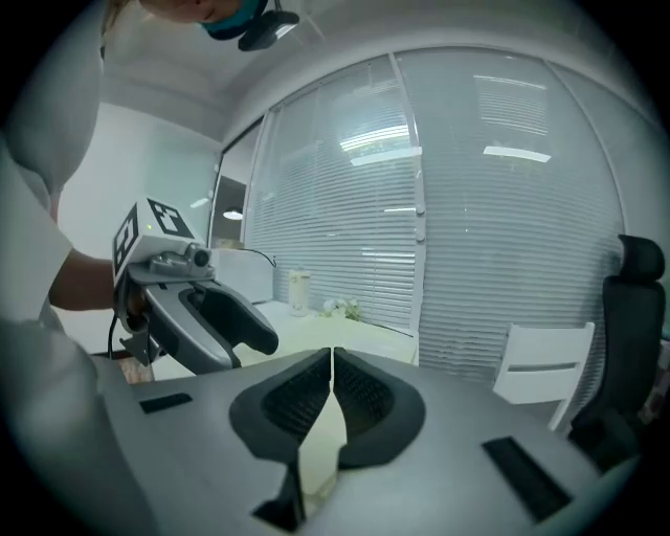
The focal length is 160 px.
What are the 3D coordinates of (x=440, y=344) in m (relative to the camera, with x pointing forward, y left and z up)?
(0.473, -0.376, -0.271)

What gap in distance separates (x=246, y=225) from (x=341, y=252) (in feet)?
2.513

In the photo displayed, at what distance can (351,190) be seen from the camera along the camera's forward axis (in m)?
0.650

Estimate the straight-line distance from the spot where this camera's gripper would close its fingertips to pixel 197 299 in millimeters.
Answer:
137

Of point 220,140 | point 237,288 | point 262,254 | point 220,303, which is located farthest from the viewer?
point 220,140

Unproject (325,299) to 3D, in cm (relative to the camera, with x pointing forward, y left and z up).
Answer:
(70.7, 4.5, -14.0)

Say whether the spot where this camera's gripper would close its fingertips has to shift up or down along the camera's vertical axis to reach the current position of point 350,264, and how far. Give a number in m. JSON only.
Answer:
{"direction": "up", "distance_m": 0.073}

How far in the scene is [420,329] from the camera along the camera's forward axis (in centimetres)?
50.9

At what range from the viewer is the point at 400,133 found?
0.530 m

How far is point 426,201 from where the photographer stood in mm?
497

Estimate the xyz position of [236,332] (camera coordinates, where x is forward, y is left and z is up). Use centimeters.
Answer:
(15.8, 11.4, -7.3)

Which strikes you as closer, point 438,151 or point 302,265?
point 438,151

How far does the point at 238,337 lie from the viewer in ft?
0.517

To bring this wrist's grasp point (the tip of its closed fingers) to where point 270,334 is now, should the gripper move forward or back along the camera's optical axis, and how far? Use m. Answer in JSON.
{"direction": "forward", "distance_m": 0.041}

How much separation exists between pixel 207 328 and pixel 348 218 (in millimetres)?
638

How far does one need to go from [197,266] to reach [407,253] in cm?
57.7

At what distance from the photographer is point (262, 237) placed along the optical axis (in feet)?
3.066

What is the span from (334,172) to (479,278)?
747 millimetres

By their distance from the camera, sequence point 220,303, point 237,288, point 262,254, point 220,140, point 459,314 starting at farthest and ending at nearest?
point 220,140, point 262,254, point 237,288, point 459,314, point 220,303

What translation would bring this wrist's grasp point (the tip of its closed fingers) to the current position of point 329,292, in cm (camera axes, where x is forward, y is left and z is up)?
(59.1, 1.9, -5.2)

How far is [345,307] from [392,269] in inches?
8.65

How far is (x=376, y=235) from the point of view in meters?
0.598

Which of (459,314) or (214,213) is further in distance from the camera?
(214,213)

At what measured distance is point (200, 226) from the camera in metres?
1.351

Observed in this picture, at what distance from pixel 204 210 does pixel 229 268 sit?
139.8 centimetres

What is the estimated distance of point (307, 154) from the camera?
0.778 m

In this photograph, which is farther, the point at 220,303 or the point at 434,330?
the point at 434,330
